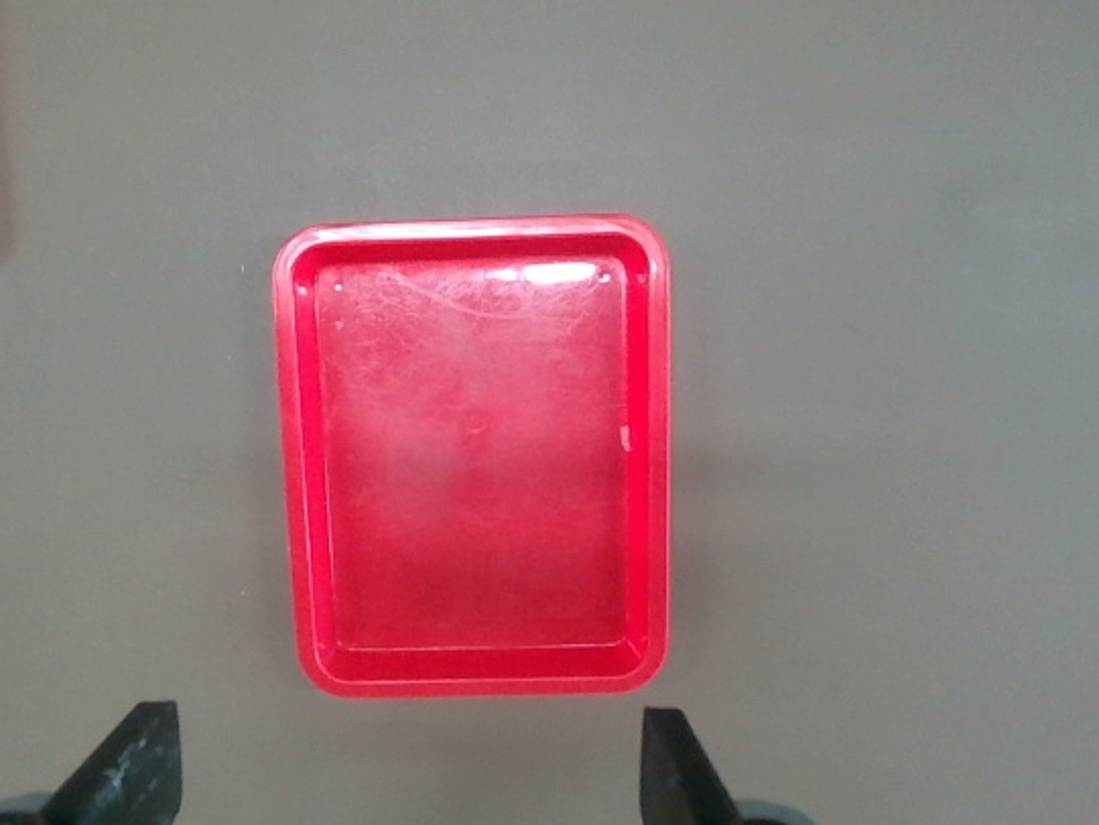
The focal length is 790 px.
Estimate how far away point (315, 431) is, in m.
0.560
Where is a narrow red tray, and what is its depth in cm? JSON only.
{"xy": [476, 364], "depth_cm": 56.1}
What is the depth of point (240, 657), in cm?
60.0
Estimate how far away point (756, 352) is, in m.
0.553
